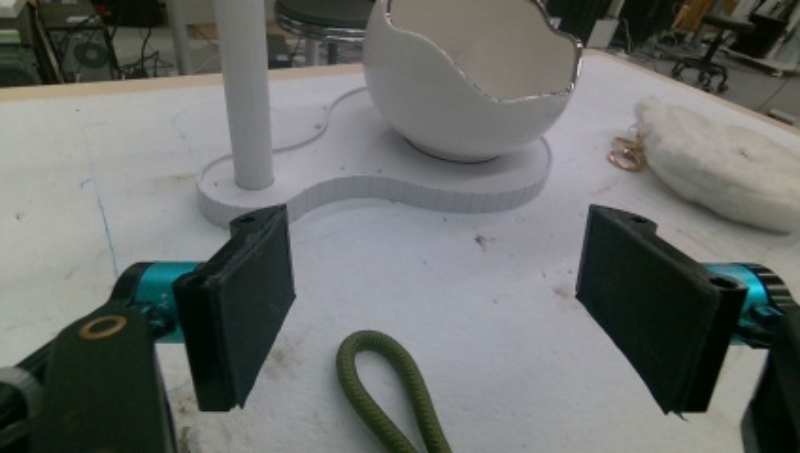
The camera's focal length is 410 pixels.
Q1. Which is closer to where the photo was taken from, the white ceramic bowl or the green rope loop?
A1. green rope loop

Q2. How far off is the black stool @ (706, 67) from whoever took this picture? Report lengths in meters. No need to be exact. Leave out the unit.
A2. 3.26

